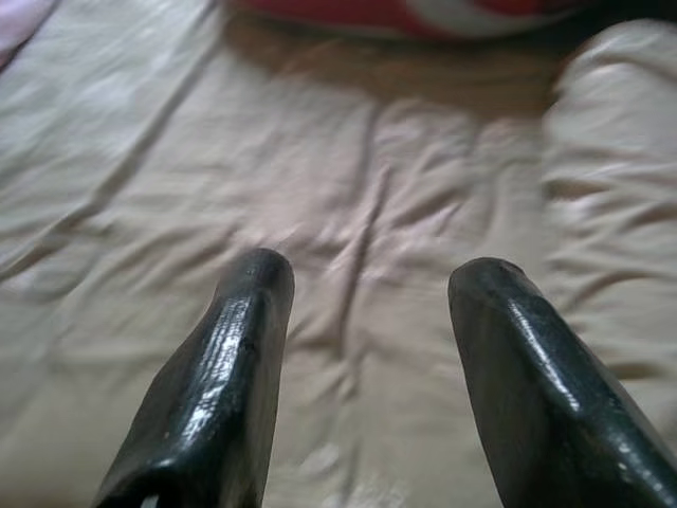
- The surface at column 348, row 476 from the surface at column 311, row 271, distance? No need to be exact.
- 7 inches
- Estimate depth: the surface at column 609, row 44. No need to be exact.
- 19 inches
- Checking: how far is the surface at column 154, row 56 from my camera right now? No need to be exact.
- 25 inches
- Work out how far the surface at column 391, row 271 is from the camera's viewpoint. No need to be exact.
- 17 inches
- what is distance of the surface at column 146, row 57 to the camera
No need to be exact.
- 24 inches
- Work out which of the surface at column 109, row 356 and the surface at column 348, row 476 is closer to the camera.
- the surface at column 348, row 476
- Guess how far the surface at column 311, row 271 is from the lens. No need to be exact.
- 16 inches
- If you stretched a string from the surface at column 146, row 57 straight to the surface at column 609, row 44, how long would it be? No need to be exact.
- 24 inches
